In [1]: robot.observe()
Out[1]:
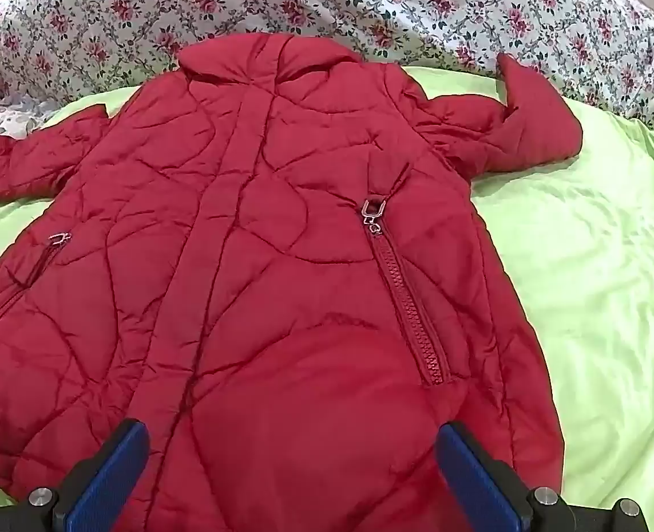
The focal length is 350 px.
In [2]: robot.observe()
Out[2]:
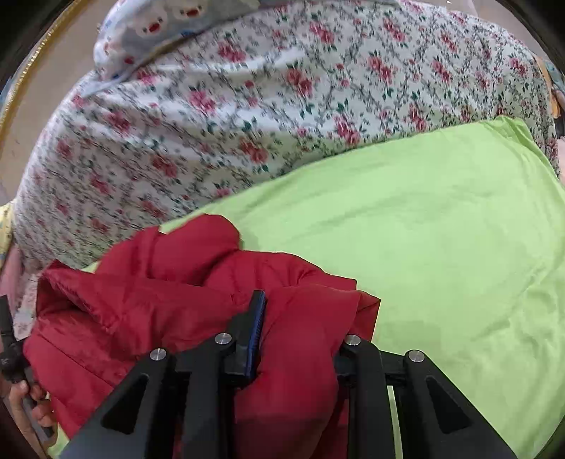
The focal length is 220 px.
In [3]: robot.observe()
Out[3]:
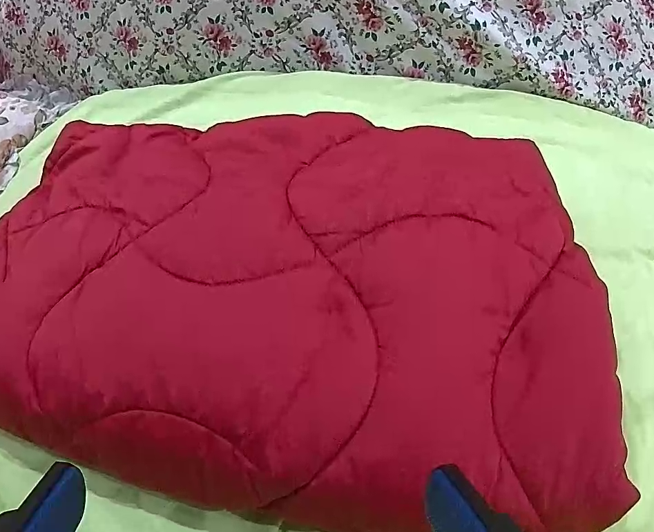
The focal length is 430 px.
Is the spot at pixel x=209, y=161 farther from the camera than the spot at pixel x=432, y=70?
no
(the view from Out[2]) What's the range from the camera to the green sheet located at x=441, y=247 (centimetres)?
That's 17.5 centimetres.
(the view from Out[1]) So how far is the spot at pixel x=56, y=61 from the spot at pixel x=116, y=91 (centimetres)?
Approximately 16.8 centimetres.
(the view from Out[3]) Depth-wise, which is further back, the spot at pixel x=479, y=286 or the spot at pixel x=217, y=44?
The spot at pixel x=217, y=44, I'd say.
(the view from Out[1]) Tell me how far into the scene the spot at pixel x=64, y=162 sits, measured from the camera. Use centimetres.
Roughly 36.4 centimetres.
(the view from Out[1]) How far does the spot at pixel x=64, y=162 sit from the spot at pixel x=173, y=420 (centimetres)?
39.8 centimetres or so.
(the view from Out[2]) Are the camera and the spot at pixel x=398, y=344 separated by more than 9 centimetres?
yes
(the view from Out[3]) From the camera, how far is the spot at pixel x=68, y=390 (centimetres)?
About 19.3 centimetres from the camera.
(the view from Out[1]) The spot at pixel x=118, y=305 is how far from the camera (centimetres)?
About 23.5 centimetres from the camera.
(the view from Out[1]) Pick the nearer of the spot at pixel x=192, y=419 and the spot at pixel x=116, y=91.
The spot at pixel x=192, y=419 is in front.
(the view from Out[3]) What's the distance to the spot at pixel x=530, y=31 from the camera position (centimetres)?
Roughly 49.7 centimetres.
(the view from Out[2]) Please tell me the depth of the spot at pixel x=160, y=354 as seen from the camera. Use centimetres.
The depth is 6.5 centimetres.
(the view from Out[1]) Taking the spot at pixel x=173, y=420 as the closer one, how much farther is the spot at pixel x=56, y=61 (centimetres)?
It's 26.7 centimetres deeper.
